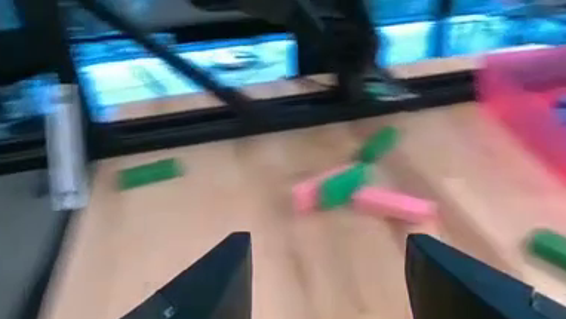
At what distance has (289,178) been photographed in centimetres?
55.8

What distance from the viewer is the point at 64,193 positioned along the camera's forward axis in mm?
550

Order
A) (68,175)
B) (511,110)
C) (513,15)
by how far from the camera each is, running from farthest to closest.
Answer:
(513,15) → (511,110) → (68,175)

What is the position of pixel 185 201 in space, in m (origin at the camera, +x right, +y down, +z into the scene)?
(-0.107, 0.046, 0.539)

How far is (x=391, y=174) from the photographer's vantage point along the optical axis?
1.799 feet

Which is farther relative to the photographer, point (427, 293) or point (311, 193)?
point (311, 193)

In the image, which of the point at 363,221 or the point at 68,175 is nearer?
the point at 363,221

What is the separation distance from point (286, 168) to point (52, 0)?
318mm

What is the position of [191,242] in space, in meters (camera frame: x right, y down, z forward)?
(-0.089, 0.082, 0.475)

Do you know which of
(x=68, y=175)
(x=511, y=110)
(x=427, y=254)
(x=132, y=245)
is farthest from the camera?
(x=511, y=110)

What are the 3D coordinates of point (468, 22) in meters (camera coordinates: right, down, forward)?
(1.337, -0.978, 3.444)

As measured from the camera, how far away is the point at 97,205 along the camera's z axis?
54.9 cm

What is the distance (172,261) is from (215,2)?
0.236m

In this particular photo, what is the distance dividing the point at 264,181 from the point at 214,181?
60 mm

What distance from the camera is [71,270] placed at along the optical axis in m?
0.457

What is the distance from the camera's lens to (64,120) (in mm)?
571

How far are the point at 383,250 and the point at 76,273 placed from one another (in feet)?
0.938

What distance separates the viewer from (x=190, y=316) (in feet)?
0.222

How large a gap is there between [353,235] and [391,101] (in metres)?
0.269

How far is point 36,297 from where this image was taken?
430 mm

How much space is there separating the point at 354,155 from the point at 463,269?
510 millimetres

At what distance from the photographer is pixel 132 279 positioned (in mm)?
437

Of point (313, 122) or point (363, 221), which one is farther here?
point (313, 122)
